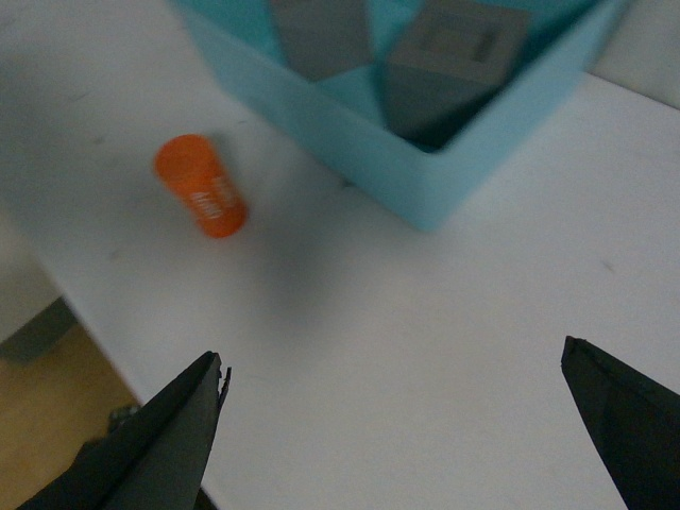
**Question:** Width of the orange cylinder at (x=187, y=165) greater than 0.024m?
**Answer:** Yes.

**Question:** how long the orange cylinder at (x=187, y=165) in real life
**Answer:** About 0.09m.

**Question:** What depth would a depth sensor at the camera report for the orange cylinder at (x=187, y=165)?
**Answer:** About 0.30m.

